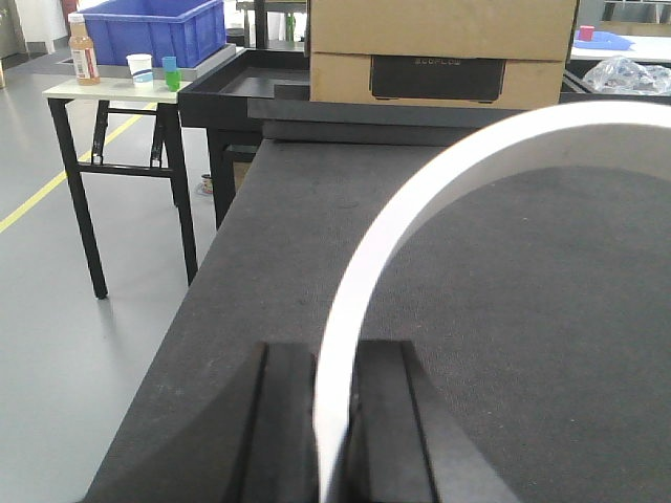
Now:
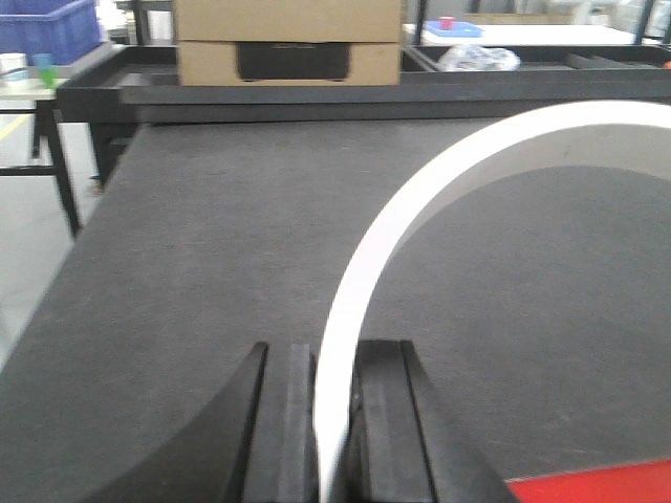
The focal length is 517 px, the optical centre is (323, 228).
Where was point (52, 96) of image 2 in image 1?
[175, 100]
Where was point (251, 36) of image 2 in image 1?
[389, 49]
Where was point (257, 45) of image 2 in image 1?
[396, 59]
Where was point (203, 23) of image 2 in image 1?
[341, 34]
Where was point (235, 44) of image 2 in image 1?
[371, 58]
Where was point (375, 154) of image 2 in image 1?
[528, 193]
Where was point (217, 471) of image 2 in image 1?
on the gripper
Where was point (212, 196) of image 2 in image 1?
[341, 233]
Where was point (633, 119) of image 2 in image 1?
moved
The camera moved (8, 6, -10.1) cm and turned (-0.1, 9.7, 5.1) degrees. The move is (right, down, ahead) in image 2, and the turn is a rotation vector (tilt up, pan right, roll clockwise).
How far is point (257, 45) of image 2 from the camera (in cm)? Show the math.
Same point in image 1: (396, 59)
Lens distortion: small
With the camera's turn undone = (396, 59) rotated by (0.1, -9.7, -5.1) degrees = (293, 57)
Shift in x = 293 - 257 = 36 px
Pixels from centre = 293 - 323 = -30 px
Depth = (focal length · move right - pixels from centre · move ahead) / shift = (517 · 8 - (-30) · (-10.1)) / 36 = (4136 - 303) / 36 = 3833 / 36 = 106.5 cm
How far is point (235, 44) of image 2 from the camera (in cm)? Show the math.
Same point in image 1: (371, 58)
Lens distortion: small
With the camera's turn undone = (371, 58) rotated by (0.1, -9.7, -5.1) degrees = (268, 57)
Shift in x = 268 - 235 = 33 px
Pixels from centre = 268 - 323 = -55 px
Depth = (focal length · move right - pixels from centre · move ahead) / shift = (517 · 8 - (-55) · (-10.1)) / 33 = (4136 - 555.5) / 33 = 3580.5 / 33 = 108.5 cm
